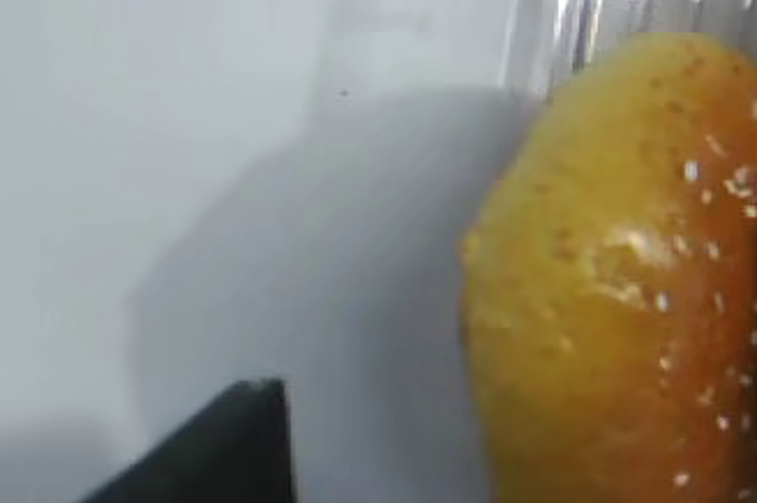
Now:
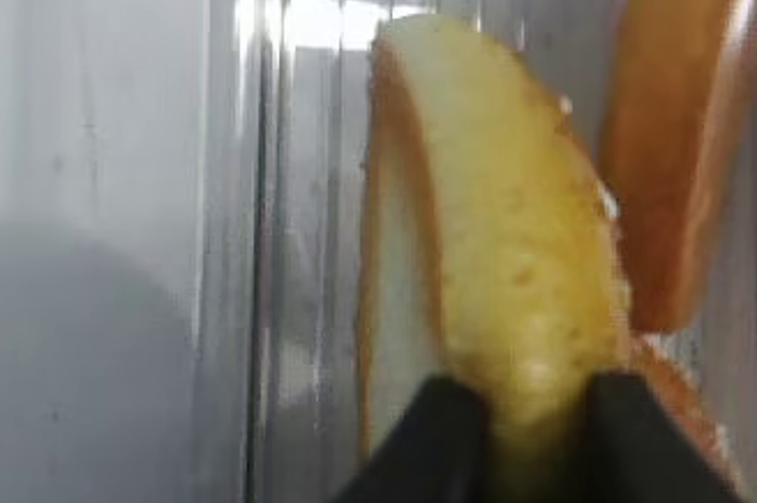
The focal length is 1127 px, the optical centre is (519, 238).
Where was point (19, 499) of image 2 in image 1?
[294, 170]
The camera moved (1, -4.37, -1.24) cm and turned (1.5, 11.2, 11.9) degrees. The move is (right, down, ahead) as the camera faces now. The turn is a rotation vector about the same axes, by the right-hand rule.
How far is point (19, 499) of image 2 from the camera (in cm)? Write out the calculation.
In image 1: (294, 170)
Lens distortion: small
Without the rotation = (294, 170) rotated by (-1.5, -11.2, -11.9) degrees = (47, 271)
Disparity in y = 271 - 499 = -228 px
Pixels from centre = 271 - 238 = 33 px
Depth = (focal length × move down - pixels from centre × move ahead) / disparity = (1127 × (-4.37) - 33 × (-1.24)) / (-228) = (-4924.99 - (-40.92)) / (-228) = -4884.07 / (-228) = 21.4 cm
